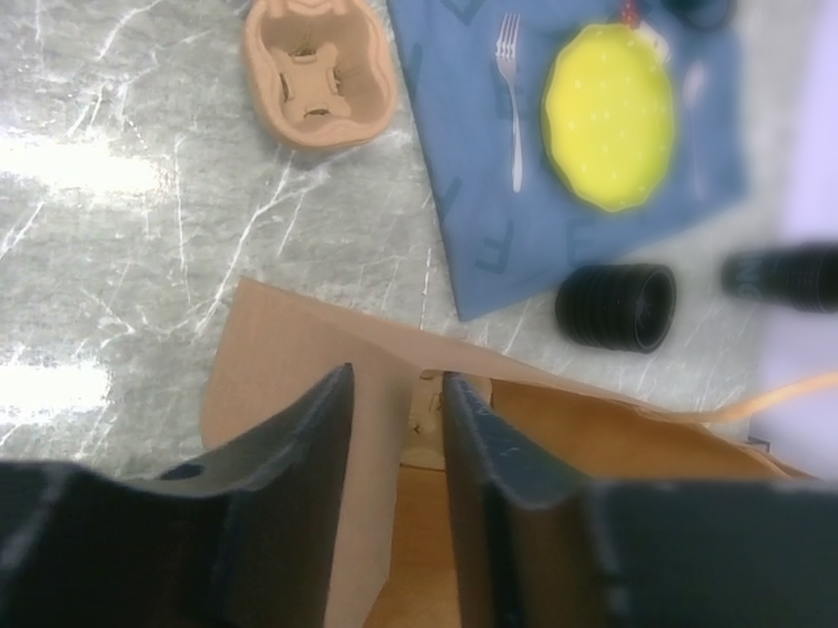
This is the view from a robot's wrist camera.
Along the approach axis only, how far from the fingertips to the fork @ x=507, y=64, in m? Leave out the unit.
0.427
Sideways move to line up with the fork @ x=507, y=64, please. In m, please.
right 0.088
